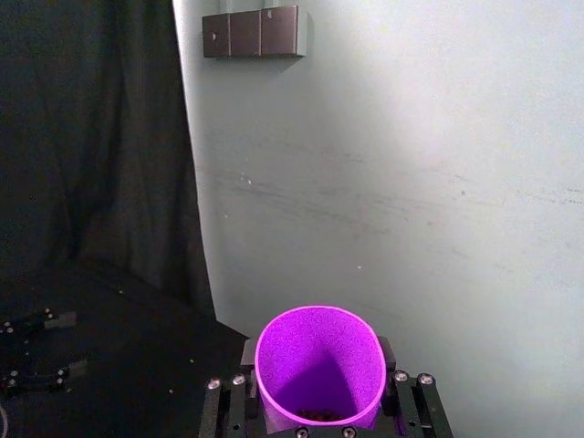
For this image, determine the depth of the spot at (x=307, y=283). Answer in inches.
35.5 inches
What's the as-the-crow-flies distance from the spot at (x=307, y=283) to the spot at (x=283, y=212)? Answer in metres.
0.188 metres
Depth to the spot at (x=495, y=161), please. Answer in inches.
23.5 inches
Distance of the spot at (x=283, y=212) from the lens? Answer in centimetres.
88.3 centimetres
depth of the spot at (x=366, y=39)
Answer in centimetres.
66.7 centimetres
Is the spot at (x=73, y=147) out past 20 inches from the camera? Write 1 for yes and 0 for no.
1
